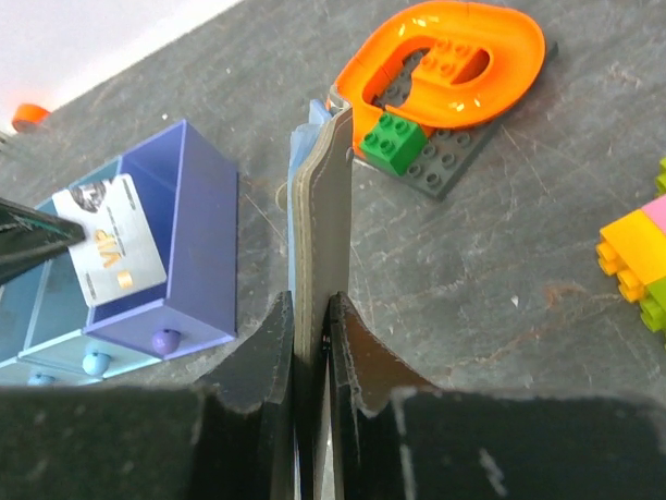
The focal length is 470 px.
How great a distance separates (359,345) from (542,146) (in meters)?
0.237

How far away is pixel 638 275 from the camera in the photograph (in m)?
0.203

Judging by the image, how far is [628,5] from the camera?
0.970ft

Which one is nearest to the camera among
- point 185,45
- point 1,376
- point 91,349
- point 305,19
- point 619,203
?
point 619,203

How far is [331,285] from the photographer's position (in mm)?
130

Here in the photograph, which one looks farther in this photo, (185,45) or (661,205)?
(185,45)

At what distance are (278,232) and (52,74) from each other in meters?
0.600

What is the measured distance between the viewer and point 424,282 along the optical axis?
28.7cm

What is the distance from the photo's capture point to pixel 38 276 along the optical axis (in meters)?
0.440

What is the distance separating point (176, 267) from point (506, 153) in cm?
22.4

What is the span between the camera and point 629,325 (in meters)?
0.224

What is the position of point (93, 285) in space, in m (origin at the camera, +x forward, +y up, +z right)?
(0.308, -0.024, -0.160)

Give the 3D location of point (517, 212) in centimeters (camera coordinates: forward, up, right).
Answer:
(27.5, 2.2, 10.7)

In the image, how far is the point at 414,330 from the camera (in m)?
0.278

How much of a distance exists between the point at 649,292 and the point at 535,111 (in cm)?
14.3

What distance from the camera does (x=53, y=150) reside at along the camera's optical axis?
0.685 meters

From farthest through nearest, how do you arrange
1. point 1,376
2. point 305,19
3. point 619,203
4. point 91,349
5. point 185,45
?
1. point 185,45
2. point 305,19
3. point 1,376
4. point 91,349
5. point 619,203

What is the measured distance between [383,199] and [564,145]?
116 mm

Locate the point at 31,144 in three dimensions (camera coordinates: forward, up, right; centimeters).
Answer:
(74.8, 17.2, -49.3)

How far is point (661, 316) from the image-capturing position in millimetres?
199

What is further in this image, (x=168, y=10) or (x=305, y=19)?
(x=168, y=10)

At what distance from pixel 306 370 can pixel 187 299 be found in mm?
218

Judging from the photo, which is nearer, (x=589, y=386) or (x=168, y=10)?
(x=589, y=386)
